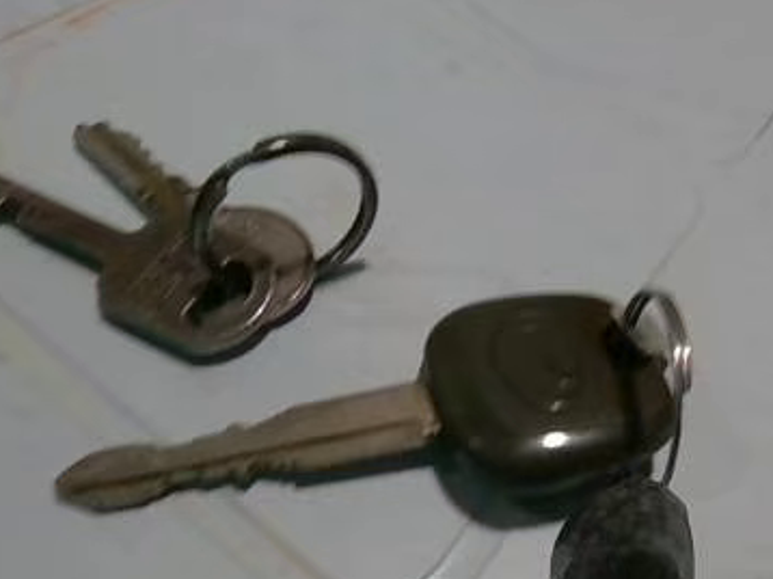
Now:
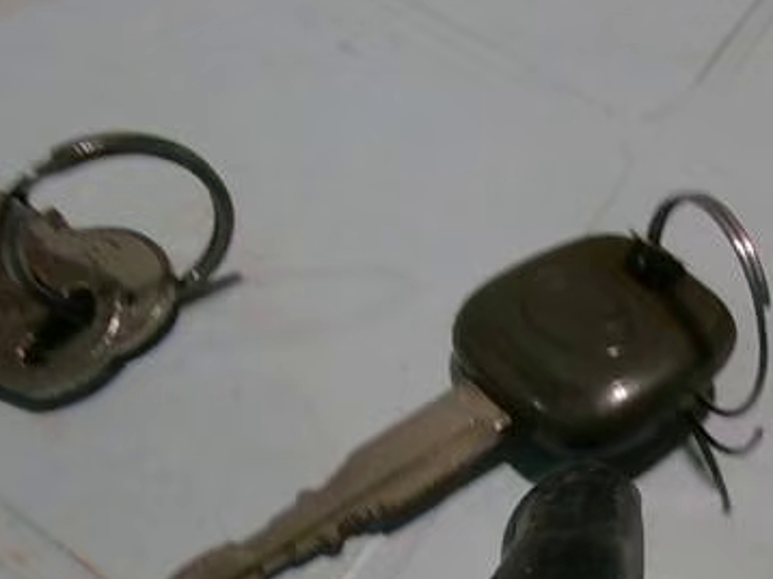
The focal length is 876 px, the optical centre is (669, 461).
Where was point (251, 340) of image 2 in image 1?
[378, 324]
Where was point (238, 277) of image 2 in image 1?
[363, 264]
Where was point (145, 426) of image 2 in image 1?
[287, 389]
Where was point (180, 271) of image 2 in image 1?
[319, 253]
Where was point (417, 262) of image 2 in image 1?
[520, 272]
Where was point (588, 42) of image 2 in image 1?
[665, 89]
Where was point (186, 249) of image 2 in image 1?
[327, 234]
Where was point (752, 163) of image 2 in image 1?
out of view
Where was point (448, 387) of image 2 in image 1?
moved
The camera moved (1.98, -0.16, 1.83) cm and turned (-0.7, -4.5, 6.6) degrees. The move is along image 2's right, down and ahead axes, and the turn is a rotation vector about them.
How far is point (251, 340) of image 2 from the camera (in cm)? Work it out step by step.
Same point in image 1: (378, 324)
Lens distortion: small
Without the rotation = (378, 324) rotated by (0.7, 4.5, -6.6) degrees = (438, 346)
Parallax in x = 438 - 251 = 187 px
Pixels from centre = 438 - 669 = -231 px
Depth = (focal length · move right - pixels from centre · move ahead) / parallax = (876 · 1.98 - (-231) · 1.83) / 187 = (1734.48 - (-422.73)) / 187 = 2157.21 / 187 = 11.5 cm
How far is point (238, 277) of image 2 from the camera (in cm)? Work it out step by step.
Same point in image 1: (363, 264)
Lens distortion: small
Without the rotation = (363, 264) rotated by (0.7, 4.5, -6.6) degrees = (417, 290)
Parallax in x = 417 - 238 = 179 px
Pixels from centre = 417 - 669 = -252 px
Depth = (focal length · move right - pixels from centre · move ahead) / parallax = (876 · 1.98 - (-252) · 1.83) / 179 = (1734.48 - (-461.16)) / 179 = 2195.64 / 179 = 12.3 cm
